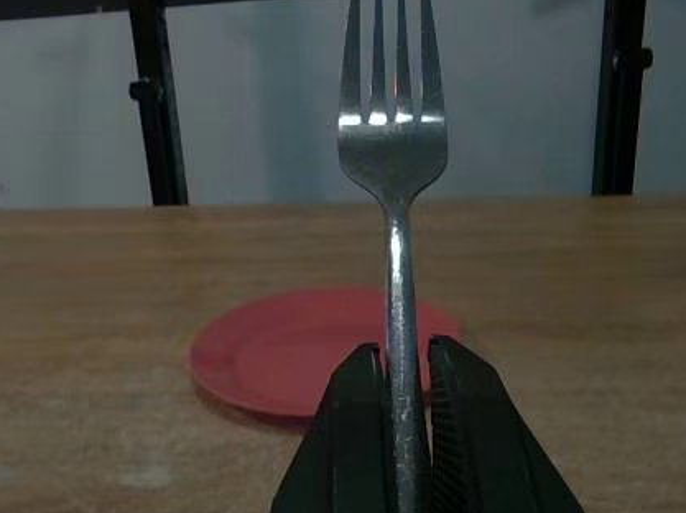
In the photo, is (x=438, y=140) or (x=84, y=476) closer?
(x=438, y=140)

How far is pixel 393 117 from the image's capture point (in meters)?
0.13

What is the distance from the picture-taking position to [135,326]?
54.1cm

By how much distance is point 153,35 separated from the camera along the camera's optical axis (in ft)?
3.85

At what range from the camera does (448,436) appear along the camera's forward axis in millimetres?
82

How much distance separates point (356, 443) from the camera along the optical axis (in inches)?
3.06

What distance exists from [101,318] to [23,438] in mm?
185

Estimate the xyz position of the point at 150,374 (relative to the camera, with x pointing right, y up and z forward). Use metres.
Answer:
(-0.134, -0.081, 0.455)

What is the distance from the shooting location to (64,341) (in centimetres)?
51.9

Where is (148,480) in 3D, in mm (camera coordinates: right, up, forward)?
(-101, -117, 340)

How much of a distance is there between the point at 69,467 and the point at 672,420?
332mm

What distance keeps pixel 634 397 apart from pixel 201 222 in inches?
23.29

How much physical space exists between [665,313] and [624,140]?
0.67m

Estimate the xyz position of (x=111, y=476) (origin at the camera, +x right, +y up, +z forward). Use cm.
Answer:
(-12.3, -11.6, 34.5)

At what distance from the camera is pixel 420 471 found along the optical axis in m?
0.09

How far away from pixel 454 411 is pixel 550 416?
0.32m

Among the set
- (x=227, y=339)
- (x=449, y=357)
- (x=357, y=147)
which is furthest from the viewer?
(x=227, y=339)

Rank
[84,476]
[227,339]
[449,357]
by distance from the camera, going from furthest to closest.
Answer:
[227,339] → [84,476] → [449,357]

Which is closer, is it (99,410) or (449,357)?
(449,357)

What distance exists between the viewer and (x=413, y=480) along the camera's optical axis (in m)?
0.08

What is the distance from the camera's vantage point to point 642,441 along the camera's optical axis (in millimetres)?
352

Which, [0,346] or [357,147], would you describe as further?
[0,346]

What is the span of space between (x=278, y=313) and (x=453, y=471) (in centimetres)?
46.7
